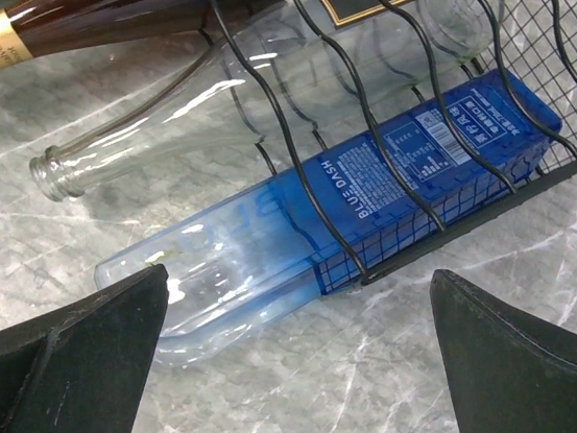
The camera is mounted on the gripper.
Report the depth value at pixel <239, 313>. Around 0.24 m.
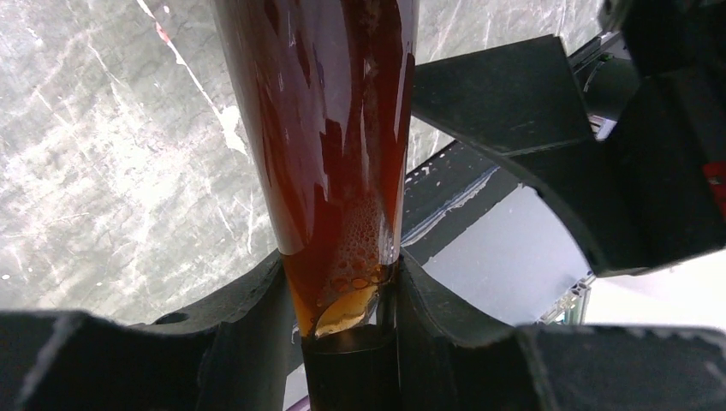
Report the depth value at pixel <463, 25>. Around 0.30 m.
